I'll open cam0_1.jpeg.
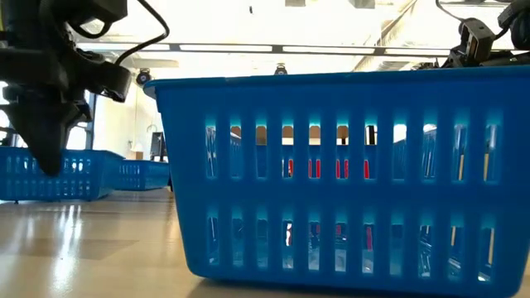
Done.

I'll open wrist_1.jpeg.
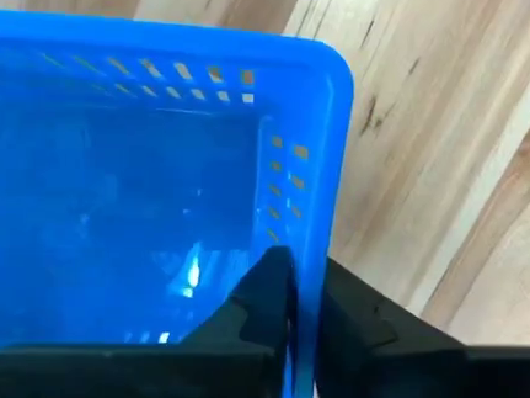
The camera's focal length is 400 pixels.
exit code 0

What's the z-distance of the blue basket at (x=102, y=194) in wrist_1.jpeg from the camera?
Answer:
132mm
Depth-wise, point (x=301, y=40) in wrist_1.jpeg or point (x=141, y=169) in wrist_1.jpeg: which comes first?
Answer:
Point (x=301, y=40) in wrist_1.jpeg
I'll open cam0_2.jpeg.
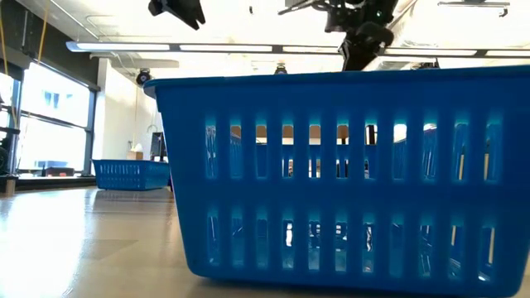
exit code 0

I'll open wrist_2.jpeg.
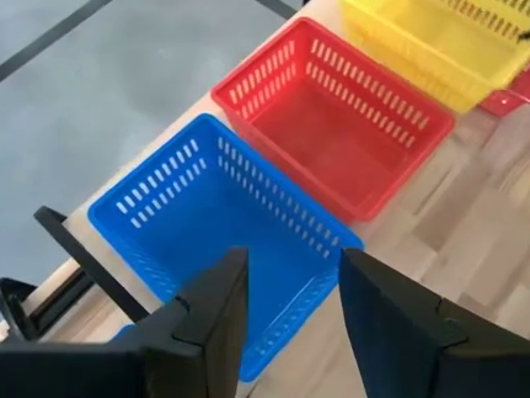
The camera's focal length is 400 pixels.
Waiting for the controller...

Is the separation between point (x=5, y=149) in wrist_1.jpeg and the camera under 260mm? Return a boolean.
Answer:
True
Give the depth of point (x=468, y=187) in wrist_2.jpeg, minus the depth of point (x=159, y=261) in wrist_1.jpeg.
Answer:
363mm
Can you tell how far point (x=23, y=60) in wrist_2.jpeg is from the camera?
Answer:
1671mm
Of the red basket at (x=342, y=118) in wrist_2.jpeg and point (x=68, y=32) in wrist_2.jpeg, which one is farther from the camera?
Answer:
Point (x=68, y=32) in wrist_2.jpeg
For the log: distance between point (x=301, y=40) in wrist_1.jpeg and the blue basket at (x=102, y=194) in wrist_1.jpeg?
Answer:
91mm
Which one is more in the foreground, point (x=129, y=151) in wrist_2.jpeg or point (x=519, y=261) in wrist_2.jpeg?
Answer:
Point (x=519, y=261) in wrist_2.jpeg
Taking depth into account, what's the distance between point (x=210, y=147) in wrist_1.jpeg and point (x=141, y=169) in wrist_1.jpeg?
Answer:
24mm
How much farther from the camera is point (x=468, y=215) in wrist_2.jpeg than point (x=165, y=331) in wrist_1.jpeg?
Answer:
342mm
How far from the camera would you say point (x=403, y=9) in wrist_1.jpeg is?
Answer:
124mm
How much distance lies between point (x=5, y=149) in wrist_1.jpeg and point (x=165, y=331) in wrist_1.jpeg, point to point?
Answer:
81mm
